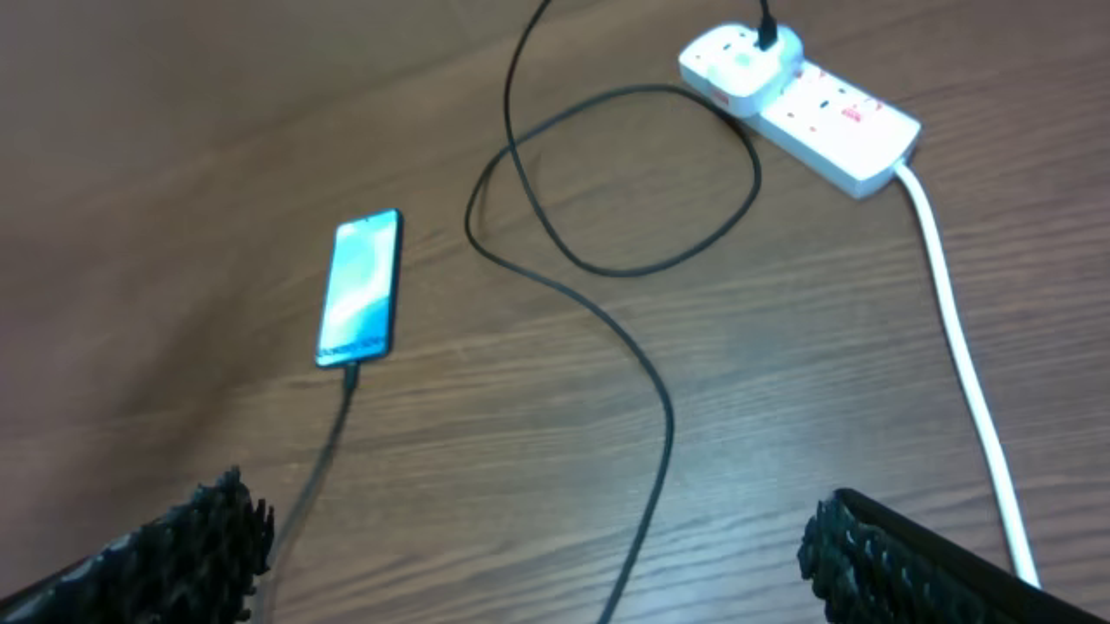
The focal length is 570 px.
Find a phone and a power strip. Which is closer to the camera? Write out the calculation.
Phone: pixel (359, 302), depth ≈ 51.3 cm
Power strip: pixel (845, 132), depth ≈ 40.2 cm
Comparison: 40.2 < 51.3
Closer: power strip
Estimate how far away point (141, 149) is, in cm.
74.5
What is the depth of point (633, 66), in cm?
54.4
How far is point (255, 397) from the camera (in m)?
0.51
